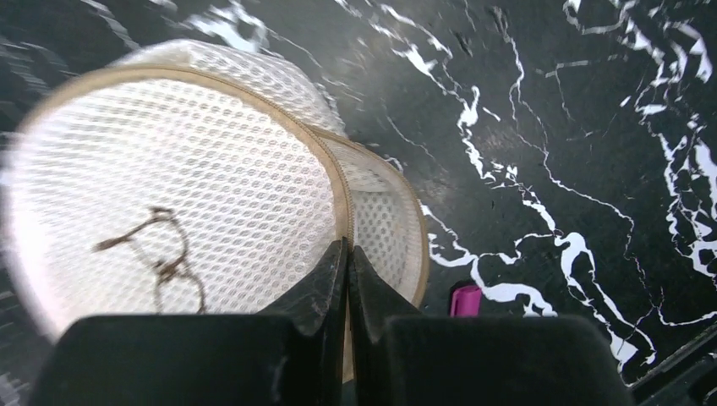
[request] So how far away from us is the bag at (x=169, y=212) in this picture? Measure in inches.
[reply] 6.0
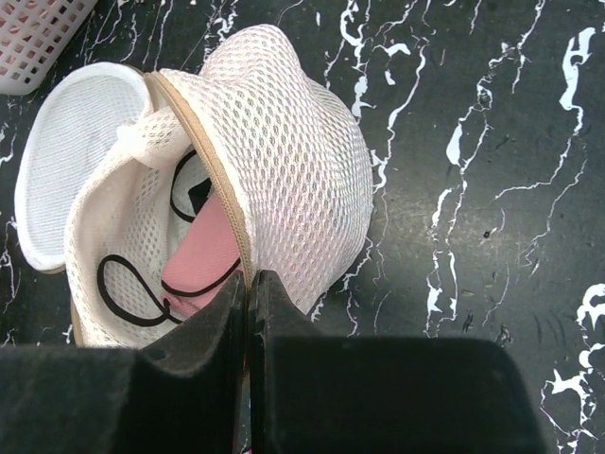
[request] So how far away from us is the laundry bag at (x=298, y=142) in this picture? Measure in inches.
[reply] 6.6
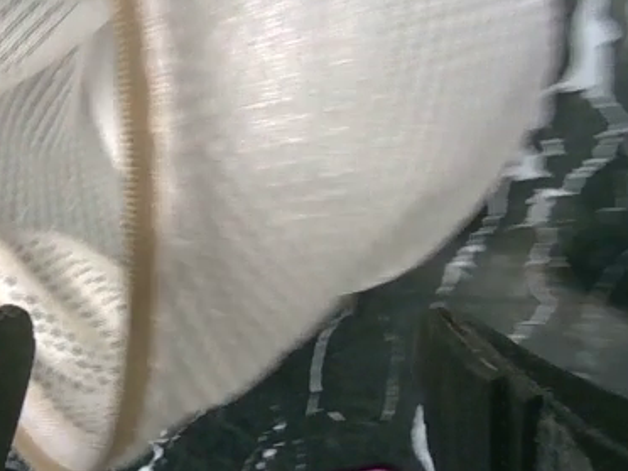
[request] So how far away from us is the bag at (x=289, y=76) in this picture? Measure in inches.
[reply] 5.1
